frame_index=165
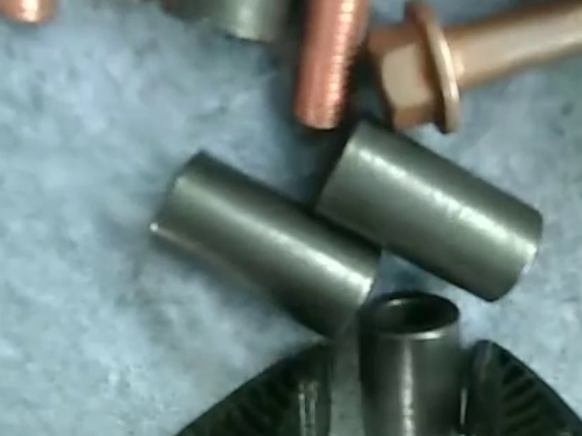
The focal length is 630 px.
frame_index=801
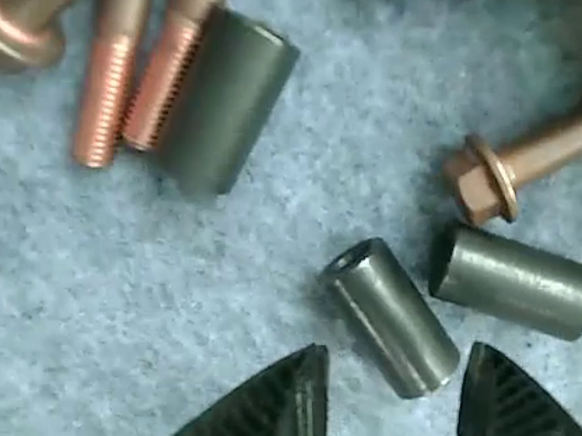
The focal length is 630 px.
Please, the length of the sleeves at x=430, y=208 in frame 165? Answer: 3.4cm.
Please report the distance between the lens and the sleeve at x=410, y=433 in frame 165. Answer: 10.6cm.
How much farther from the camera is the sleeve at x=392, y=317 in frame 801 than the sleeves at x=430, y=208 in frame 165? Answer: 4.2cm.
